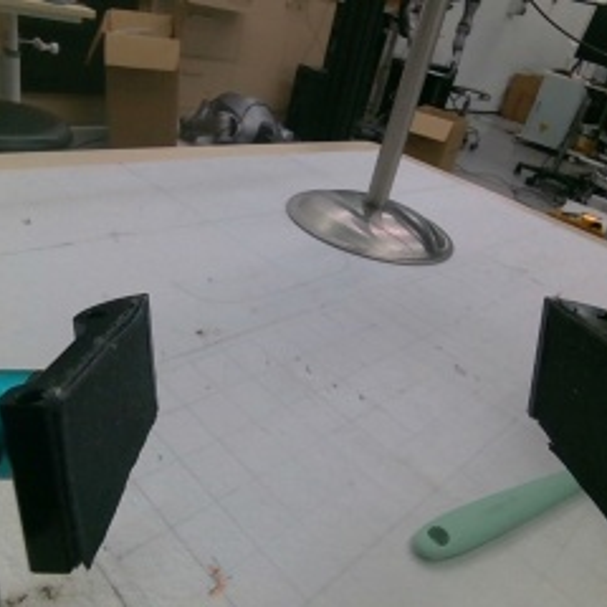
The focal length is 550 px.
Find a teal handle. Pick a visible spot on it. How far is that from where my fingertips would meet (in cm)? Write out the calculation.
Where the fingertips would meet: pixel (337, 339), depth ≈ 11.4 cm
Teal handle: pixel (479, 522), depth ≈ 21.6 cm
Ahead = object depth - fingertip depth = 21.6 - 11.4 = 10.2 cm
Right of the fingertips ≈ 6.5 cm
Down from the fingertips ≈ 7.9 cm
Total distance = √(ahead² + right² + down²) = √(10.2² + 6.5² + 7.9²) = 14.4 cm
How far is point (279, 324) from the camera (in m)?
0.312
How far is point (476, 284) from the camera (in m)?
0.421
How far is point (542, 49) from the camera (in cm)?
402.6
